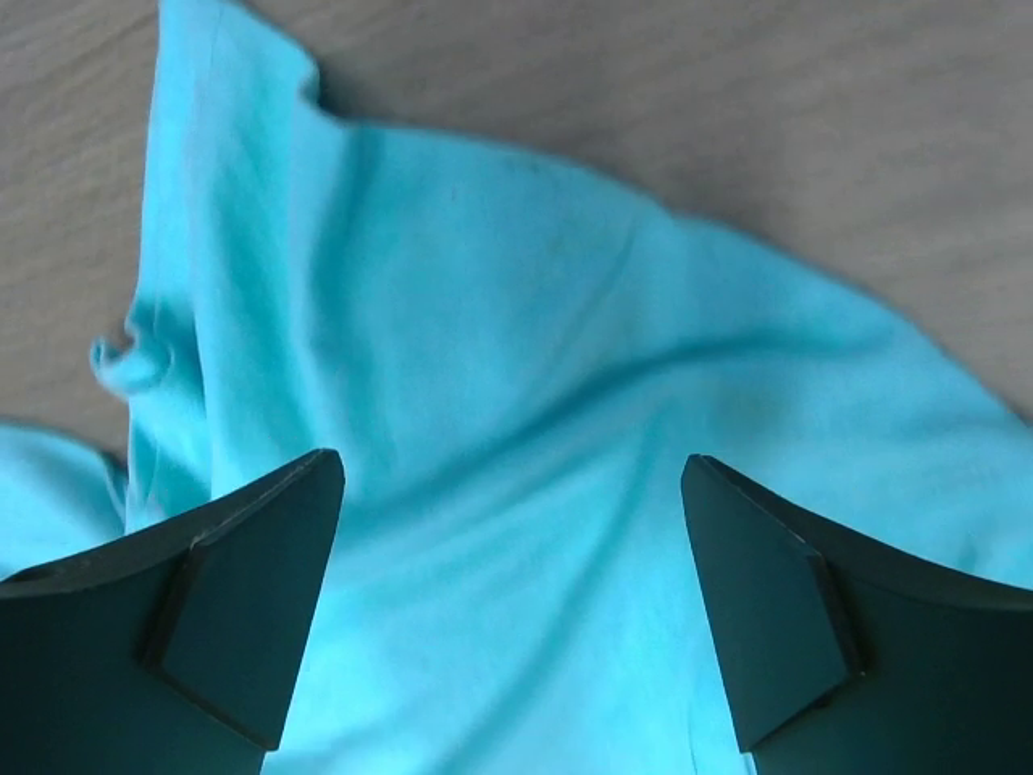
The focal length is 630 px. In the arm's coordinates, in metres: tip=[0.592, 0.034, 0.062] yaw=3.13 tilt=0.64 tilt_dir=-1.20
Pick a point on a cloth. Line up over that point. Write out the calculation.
Cloth: at (514, 343)
Going straight down, the gripper lands at: (540, 417)
Gap right in the image: about -0.008 m
Gap up in the image: about 0.022 m
Image right, in the arm's axes = (cos(yaw), sin(yaw)) = (cos(3.13), sin(3.13)) = (-1.000, 0.012)
Image up, in the arm's axes = (-sin(yaw), cos(yaw)) = (-0.012, -1.000)
Move = gap right * image right + gap up * image up = -0.008 * (-1.000, 0.012) + 0.022 * (-0.012, -1.000) = (0.008, -0.022) m
Goal = tip + move = (0.592, 0.034) + (0.008, -0.022) = (0.600, 0.012) m
Length of the move = sqrt(0.008^2 + (-0.022)^2) = 0.023 m
Lined up before the move (within 0.02 m)? 0.023 >= 0.02, so no
